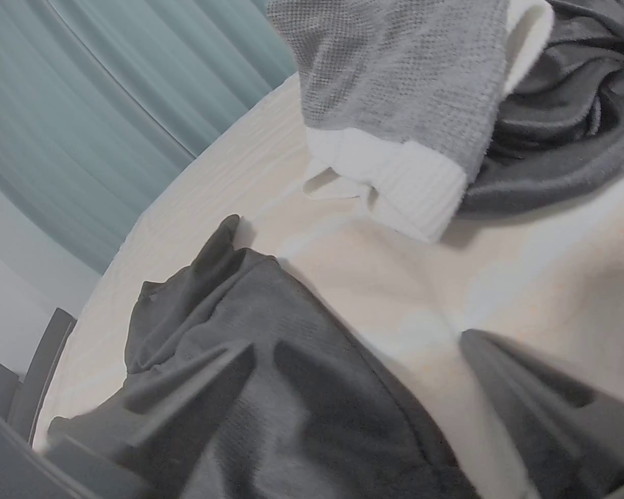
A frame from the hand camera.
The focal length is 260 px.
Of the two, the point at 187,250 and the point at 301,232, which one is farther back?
The point at 187,250, by depth.

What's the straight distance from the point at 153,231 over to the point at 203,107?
Somewhere around 35.4 in.

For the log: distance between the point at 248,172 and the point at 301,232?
I get 8.4 in.

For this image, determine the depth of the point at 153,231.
Roughly 24.6 in.

